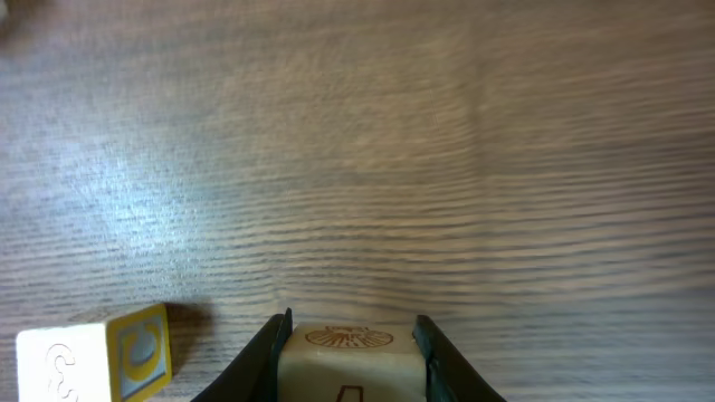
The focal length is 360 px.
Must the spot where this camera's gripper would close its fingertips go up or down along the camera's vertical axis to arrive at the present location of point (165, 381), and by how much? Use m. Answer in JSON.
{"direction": "down", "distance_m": 0.031}

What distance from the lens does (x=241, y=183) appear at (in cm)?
13.6

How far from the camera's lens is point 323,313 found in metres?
0.13

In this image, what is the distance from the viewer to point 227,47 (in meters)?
0.14

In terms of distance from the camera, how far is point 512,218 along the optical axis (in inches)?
4.90

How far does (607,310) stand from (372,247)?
0.08 m

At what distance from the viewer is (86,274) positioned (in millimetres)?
140

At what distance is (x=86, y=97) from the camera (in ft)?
0.48

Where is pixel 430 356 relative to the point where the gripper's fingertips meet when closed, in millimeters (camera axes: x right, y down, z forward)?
(16, -3, -22)

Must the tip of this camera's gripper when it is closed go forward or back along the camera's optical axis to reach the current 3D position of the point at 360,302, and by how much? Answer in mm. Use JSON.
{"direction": "forward", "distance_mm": 33}

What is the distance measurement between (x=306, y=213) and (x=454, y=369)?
0.08 meters

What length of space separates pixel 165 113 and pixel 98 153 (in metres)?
0.03

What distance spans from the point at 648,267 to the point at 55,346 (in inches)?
7.41

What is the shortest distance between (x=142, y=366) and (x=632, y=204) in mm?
172

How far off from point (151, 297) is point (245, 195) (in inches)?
2.09

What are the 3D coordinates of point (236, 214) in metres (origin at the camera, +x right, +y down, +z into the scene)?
(-0.044, 0.006, 0.135)

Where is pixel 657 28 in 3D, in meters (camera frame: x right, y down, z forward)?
(0.104, -0.059, 0.123)

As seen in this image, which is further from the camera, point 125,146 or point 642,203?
point 125,146

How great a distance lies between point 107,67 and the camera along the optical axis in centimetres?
14.5

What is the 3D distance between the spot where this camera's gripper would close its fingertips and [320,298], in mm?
37

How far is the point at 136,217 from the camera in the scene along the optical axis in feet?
0.46

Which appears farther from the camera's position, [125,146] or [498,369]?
[125,146]

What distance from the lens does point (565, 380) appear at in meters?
0.12

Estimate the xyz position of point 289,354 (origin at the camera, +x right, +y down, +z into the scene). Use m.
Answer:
(-0.014, 0.033, 0.077)
